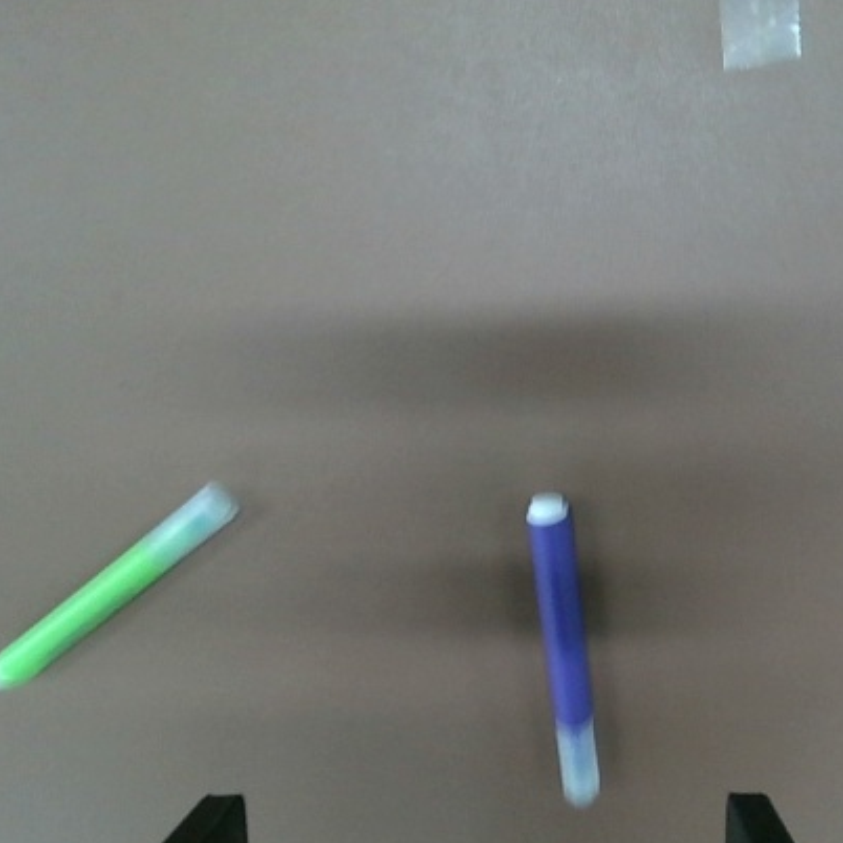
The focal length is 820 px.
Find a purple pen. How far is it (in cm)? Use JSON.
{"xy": [548, 508], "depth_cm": 30.1}
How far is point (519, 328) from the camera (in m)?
0.286
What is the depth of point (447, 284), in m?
0.281
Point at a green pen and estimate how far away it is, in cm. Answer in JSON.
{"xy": [208, 512], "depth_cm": 31.3}
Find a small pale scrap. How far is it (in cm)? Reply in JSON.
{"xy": [764, 30], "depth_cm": 25.0}
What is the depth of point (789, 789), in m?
0.346
